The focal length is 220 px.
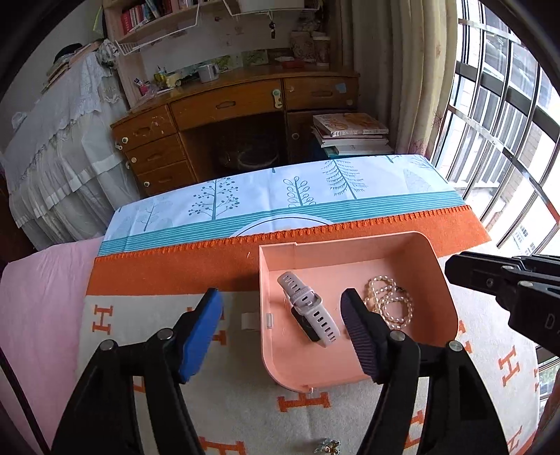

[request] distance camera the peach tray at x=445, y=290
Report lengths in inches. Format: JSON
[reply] {"value_in": 6.2}
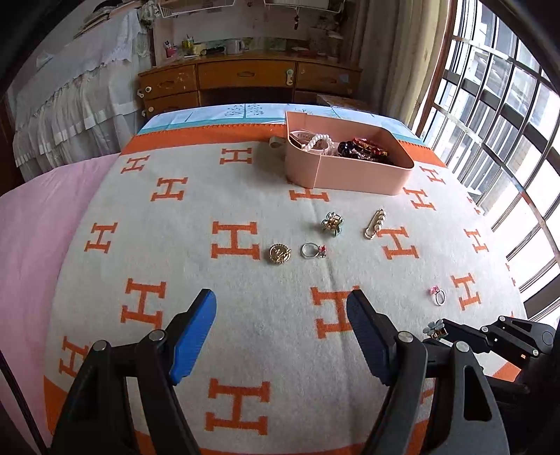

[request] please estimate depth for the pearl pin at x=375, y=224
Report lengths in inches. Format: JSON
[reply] {"value_in": 8.9}
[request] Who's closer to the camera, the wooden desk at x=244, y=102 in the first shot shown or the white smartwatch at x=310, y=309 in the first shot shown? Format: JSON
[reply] {"value": "white smartwatch"}
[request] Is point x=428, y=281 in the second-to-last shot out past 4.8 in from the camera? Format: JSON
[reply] {"value": true}
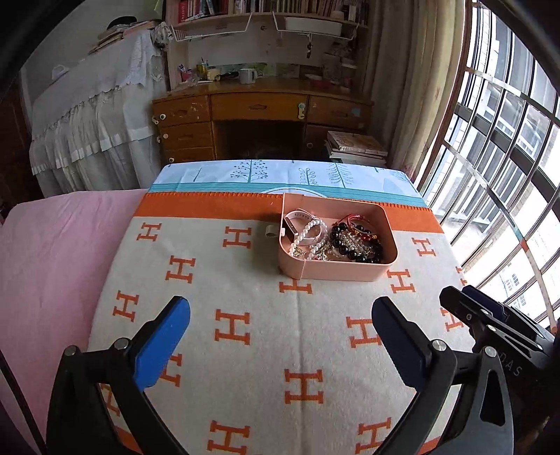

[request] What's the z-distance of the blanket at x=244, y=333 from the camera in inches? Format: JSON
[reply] {"value_in": 9.9}
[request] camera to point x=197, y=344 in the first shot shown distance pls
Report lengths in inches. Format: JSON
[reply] {"value_in": 3.1}
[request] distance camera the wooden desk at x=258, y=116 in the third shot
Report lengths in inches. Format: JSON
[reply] {"value_in": 38.5}
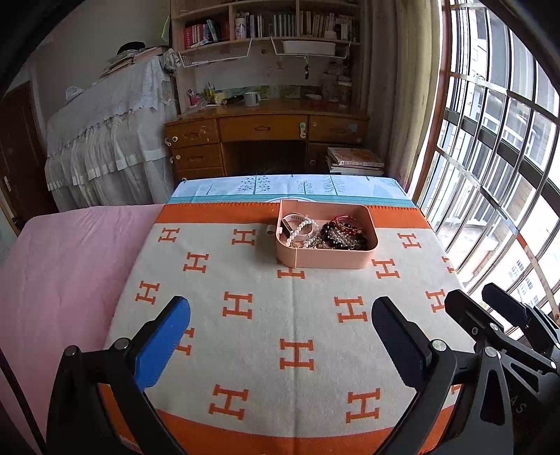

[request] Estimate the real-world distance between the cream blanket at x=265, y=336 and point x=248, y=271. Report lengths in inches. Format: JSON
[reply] {"value_in": 4.8}
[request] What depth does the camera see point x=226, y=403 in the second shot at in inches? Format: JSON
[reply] {"value_in": 4.7}
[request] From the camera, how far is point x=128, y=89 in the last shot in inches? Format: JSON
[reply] {"value_in": 34.8}
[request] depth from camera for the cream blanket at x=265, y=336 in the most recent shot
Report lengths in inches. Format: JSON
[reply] {"value_in": 11.0}
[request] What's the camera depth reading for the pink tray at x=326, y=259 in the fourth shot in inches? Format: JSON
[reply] {"value_in": 13.6}
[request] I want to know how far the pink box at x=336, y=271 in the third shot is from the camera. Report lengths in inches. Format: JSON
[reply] {"value_in": 11.2}
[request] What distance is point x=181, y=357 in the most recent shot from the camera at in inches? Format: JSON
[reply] {"value_in": 9.9}
